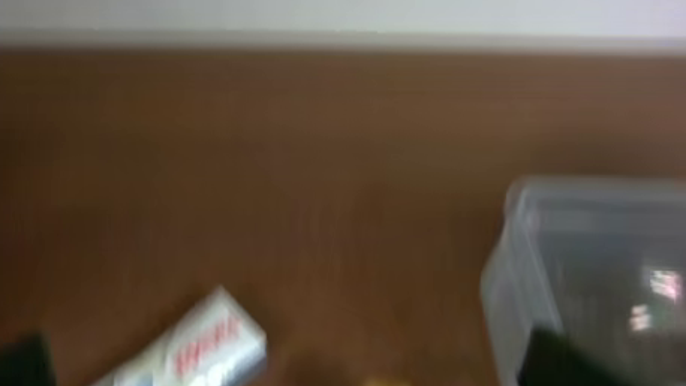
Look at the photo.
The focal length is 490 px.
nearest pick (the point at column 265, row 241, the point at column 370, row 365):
the point at column 370, row 365
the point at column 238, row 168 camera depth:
44 cm
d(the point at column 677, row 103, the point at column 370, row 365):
46 cm
